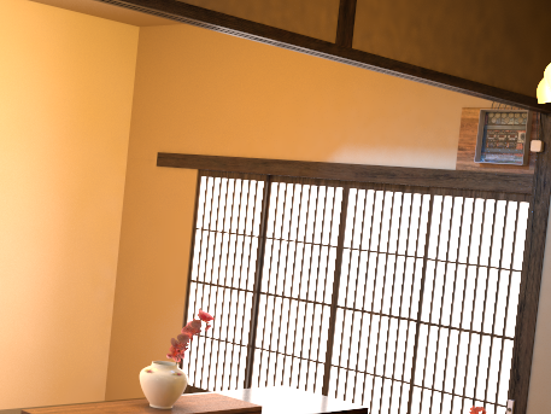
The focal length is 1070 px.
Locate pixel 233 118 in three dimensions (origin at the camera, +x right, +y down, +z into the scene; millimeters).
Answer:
(-300, -617, 7539)

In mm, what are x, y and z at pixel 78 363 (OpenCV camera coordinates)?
(-1504, 1199, 8063)

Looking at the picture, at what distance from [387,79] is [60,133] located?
2.52 meters

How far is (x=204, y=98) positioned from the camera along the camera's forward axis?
774 cm

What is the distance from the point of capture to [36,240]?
769 cm

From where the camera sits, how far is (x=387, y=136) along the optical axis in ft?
21.8

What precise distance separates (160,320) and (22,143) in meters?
1.66

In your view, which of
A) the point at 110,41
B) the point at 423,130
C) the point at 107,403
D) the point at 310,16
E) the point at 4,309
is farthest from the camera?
the point at 110,41

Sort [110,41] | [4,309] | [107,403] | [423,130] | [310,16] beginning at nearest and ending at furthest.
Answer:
[107,403] < [310,16] < [423,130] < [4,309] < [110,41]

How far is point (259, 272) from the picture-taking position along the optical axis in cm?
734

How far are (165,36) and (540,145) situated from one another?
3.24 m

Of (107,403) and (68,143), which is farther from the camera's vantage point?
(68,143)

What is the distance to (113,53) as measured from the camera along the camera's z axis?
8.10 m

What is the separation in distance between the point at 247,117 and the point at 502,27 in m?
2.43

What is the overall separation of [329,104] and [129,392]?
278 cm

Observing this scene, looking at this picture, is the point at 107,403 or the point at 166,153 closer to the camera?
the point at 107,403

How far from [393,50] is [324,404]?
1577 millimetres

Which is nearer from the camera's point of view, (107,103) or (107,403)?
(107,403)

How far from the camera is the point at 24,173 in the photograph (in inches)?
298

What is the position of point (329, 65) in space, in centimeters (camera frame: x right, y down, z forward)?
(35, -91, 699)

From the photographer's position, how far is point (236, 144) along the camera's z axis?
24.6ft

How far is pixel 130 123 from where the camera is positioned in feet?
27.1

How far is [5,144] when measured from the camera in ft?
24.4
